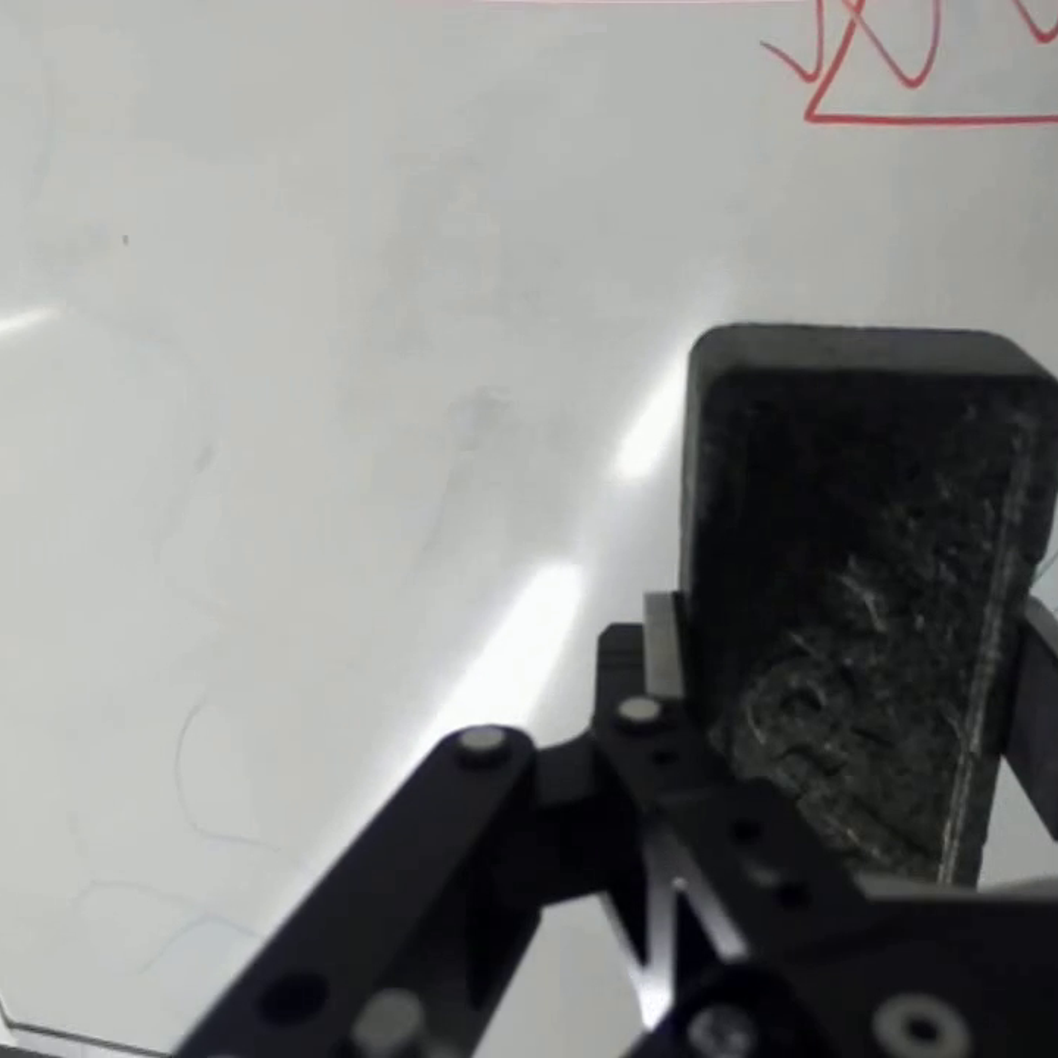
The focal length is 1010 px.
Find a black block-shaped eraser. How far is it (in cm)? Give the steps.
Position in the image: (875, 487)
Edge pixels: (679, 567), (1021, 616)
Apparent size = sqrt((1021 - 679)^2 + (616 - 567)^2) = 345 px
Physical size: about 4.9 cm
Distance = focal length * physical size / apparent size = 1010 * 4.9 / 345 = 14.3 cm
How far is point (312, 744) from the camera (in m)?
0.42
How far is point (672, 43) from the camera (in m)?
0.28
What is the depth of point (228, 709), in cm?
42.3
